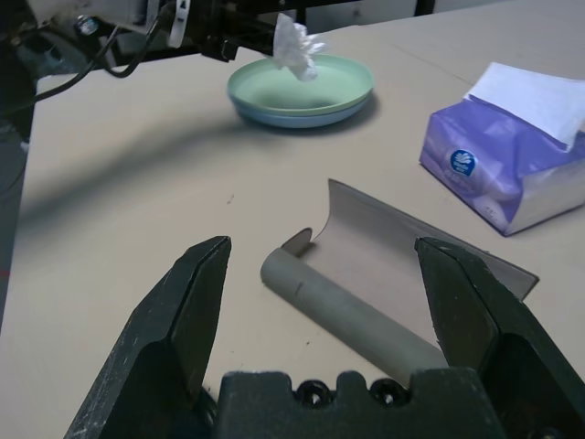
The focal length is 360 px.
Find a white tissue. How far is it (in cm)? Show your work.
Location: (295, 46)
Opposite edges: (285, 66), (306, 30)
Size in pixels = √((306 − 285)² + (66 − 30)²) = 42 px
Real size ≈ 3.7 cm
Depth = focal length × real size ÷ size in pixels = 360 × 3.7 ÷ 42 = 31.7 cm
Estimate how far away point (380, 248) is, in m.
0.280
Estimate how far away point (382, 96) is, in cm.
49.5
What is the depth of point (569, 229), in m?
0.307
